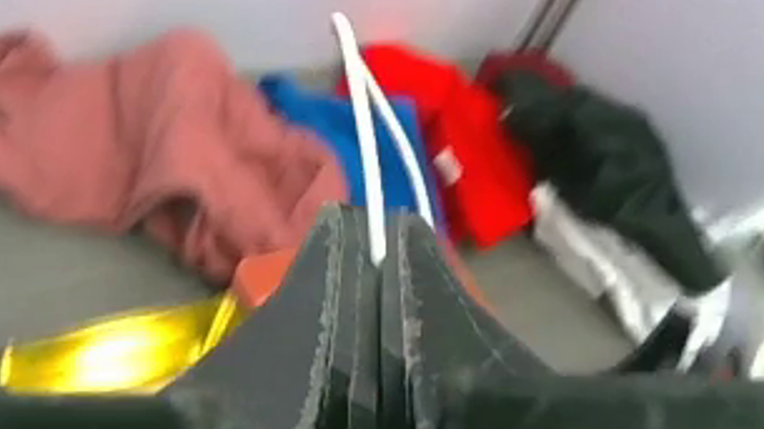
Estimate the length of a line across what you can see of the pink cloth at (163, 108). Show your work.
Real size: about 17.0 cm
Edges: (119, 228), (192, 30)
Size in pixels = sqrt((192 - 119)^2 + (228 - 30)^2) = 211 px
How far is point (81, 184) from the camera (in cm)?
74.2
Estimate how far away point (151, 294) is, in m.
0.73
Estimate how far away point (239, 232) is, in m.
0.72
